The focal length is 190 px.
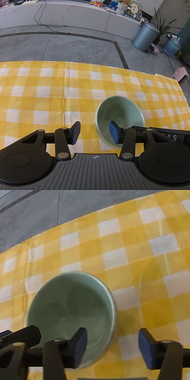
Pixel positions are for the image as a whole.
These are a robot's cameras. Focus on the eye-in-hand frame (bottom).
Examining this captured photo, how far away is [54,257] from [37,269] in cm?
3.4

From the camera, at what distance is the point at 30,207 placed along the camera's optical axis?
110.7 centimetres

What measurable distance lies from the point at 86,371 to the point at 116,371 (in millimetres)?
36

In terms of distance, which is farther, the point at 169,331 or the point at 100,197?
the point at 100,197

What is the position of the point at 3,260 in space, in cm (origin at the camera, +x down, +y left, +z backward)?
(-4.8, 17.9, -33.7)

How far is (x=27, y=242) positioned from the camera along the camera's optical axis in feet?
1.08

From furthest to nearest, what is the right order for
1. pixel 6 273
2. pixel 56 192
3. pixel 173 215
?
pixel 56 192 → pixel 6 273 → pixel 173 215

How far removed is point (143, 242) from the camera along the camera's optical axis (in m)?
0.24

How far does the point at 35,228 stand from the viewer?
3.244ft

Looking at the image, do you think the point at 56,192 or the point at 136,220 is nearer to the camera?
the point at 136,220

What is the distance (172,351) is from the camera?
82 millimetres

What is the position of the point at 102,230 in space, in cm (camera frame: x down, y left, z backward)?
(-8.0, -1.0, -27.1)

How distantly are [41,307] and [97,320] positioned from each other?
57mm

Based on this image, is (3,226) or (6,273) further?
(3,226)

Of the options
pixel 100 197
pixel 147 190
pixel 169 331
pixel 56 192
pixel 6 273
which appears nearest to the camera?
pixel 169 331

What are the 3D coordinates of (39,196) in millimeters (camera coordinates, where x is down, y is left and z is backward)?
(-579, 378, -1122)

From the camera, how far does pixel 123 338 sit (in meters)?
0.20

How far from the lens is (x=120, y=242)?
0.25 meters

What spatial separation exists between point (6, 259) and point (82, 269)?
0.561 feet

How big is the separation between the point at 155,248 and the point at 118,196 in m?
0.74

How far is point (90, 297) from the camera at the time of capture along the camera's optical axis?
0.596ft

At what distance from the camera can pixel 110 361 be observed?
199 millimetres

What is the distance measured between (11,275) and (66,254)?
0.363 ft
